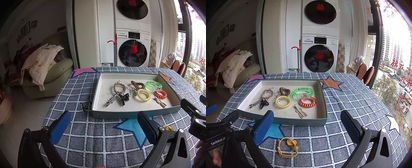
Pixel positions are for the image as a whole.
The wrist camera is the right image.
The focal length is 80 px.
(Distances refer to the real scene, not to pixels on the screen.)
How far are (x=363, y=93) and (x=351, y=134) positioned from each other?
34.2 cm

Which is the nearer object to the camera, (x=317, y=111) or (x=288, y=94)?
(x=317, y=111)

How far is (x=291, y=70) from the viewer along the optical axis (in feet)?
4.637

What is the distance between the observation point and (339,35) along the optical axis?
1.015 m

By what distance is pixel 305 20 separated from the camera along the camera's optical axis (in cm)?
89.2

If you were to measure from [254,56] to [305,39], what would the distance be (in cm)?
87.2

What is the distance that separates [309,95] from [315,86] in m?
0.102

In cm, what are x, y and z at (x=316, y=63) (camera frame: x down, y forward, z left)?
(-40.6, 127.6, -16.5)

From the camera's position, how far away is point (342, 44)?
1138 millimetres

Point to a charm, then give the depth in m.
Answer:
[290, 142], 0.149 m

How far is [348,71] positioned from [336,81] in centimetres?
75.2

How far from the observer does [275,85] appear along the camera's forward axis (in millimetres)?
366

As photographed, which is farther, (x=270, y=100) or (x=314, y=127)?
(x=270, y=100)

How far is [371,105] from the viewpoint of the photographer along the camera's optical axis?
24.6 cm

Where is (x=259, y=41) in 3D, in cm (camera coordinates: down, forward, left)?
(-65.4, 82.7, 65.7)

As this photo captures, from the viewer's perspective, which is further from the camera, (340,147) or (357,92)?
(357,92)

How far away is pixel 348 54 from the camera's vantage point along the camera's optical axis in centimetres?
129.5

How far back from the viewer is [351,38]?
1129 millimetres

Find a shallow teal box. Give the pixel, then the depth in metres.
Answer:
(301, 122), 0.184 metres
